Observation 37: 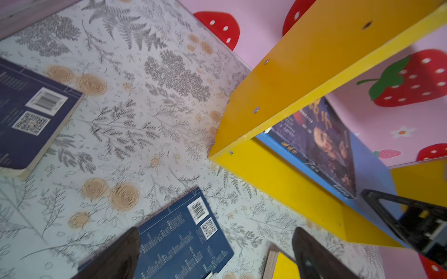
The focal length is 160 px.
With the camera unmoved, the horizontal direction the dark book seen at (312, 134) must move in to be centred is left.
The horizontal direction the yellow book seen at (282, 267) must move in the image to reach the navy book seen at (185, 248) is left.
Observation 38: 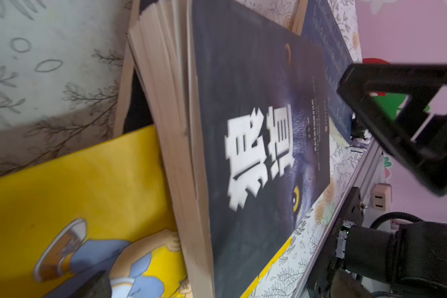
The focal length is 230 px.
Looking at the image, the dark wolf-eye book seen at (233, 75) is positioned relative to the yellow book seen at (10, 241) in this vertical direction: up.
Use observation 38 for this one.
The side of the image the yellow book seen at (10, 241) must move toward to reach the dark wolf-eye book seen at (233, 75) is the right.
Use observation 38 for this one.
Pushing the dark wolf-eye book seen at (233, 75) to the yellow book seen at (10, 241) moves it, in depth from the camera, closer
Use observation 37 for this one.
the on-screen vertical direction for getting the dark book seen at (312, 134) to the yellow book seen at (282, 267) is down
